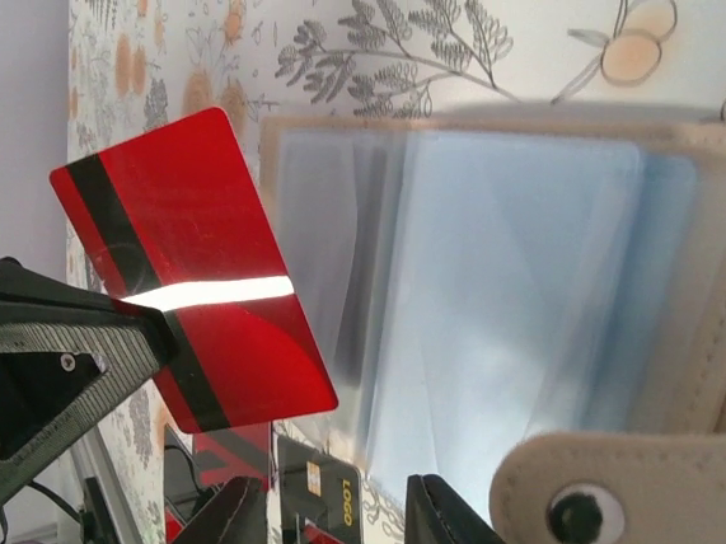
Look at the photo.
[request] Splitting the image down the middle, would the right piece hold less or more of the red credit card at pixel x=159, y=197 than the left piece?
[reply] less
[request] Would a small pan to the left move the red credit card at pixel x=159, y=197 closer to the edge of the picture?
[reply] no
